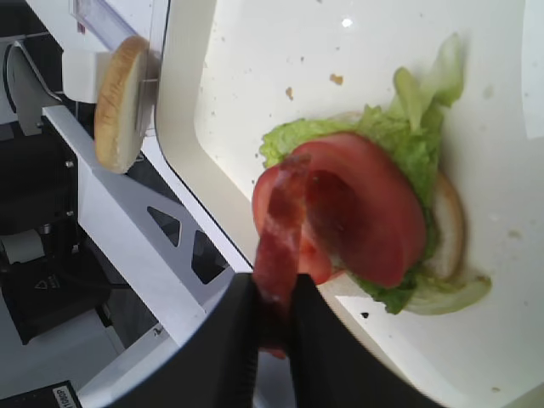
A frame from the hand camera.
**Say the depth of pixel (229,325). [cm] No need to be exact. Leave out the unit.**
9

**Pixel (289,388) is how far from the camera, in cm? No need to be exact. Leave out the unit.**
46

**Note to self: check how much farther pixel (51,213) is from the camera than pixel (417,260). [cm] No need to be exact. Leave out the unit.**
30

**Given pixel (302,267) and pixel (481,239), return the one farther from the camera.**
pixel (302,267)

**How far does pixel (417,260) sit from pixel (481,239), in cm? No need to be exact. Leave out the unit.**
3

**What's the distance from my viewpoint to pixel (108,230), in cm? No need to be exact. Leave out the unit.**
46

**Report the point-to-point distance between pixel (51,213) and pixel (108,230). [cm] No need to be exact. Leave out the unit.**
6

